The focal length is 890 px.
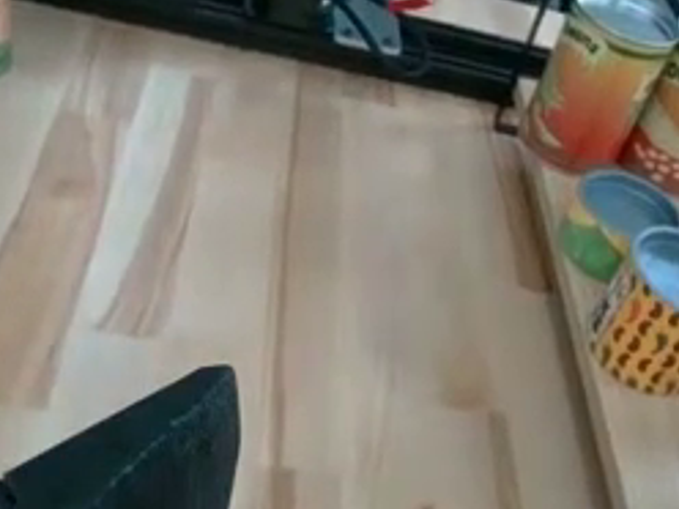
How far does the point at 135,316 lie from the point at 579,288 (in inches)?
9.12

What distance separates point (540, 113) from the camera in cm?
55.0

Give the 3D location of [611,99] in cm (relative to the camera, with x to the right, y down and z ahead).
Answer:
(16.3, -9.3, 51.9)

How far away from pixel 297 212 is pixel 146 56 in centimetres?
17.3

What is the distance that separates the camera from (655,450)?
405 millimetres

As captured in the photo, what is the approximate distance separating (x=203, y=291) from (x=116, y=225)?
0.208ft

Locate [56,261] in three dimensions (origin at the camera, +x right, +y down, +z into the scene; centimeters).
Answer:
(-14.1, 0.4, 47.1)

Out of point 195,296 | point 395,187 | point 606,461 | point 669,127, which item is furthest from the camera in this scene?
point 395,187

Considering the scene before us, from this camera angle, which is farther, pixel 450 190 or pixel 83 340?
pixel 450 190

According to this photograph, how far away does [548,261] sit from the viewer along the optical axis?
1.832 ft

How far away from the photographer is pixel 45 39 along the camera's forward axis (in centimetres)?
61.0

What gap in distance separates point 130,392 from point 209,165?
17.6 centimetres

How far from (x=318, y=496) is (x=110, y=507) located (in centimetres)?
33.8

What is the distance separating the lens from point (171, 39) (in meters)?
0.645

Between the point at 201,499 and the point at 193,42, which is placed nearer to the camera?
the point at 201,499

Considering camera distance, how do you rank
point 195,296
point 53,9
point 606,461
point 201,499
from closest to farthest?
point 201,499
point 606,461
point 195,296
point 53,9

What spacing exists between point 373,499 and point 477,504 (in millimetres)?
50

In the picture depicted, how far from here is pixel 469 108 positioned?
67.3 cm

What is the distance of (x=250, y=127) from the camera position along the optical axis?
1.939 ft

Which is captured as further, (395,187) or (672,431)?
(395,187)

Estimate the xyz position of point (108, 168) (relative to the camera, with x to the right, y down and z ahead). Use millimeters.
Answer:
(-130, -49, 531)

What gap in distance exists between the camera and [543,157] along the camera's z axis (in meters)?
0.557

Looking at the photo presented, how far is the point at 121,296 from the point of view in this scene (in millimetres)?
463
